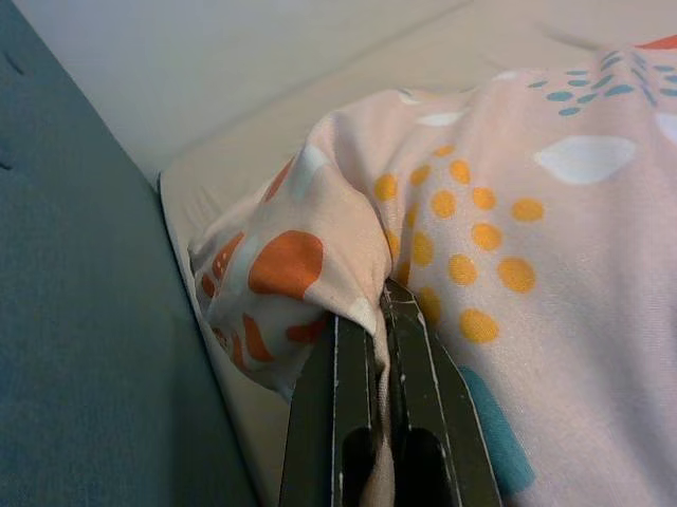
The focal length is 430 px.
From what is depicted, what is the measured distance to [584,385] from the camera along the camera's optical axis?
3.17 inches

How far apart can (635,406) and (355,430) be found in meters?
0.052

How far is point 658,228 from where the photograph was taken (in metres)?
0.090

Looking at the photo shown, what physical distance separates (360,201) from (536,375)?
56 millimetres

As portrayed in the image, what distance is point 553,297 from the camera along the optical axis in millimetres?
90

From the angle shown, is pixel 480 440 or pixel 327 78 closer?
pixel 480 440

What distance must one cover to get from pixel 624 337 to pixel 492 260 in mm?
29

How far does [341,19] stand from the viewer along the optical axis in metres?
0.854

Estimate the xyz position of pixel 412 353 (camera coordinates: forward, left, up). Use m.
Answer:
(0.076, -0.012, -0.018)

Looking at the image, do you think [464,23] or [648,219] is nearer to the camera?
[648,219]

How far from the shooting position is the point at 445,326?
89mm

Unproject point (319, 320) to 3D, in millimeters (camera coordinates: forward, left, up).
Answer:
(93, 5, -15)

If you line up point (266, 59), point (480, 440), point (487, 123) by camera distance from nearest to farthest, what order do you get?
point (480, 440), point (487, 123), point (266, 59)

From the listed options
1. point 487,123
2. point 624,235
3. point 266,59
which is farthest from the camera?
point 266,59

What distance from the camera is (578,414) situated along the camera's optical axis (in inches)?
3.05

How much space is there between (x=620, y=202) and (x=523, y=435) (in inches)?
2.25

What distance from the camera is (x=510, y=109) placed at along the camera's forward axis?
0.136 m

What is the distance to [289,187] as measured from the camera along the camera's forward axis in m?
0.126

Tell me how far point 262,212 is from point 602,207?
0.295 feet

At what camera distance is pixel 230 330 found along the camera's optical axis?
12.5cm

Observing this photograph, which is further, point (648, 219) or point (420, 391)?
point (648, 219)

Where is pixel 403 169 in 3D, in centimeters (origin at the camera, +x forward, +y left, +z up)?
(12.0, -1.7, 2.3)

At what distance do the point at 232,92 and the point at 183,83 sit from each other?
92 millimetres
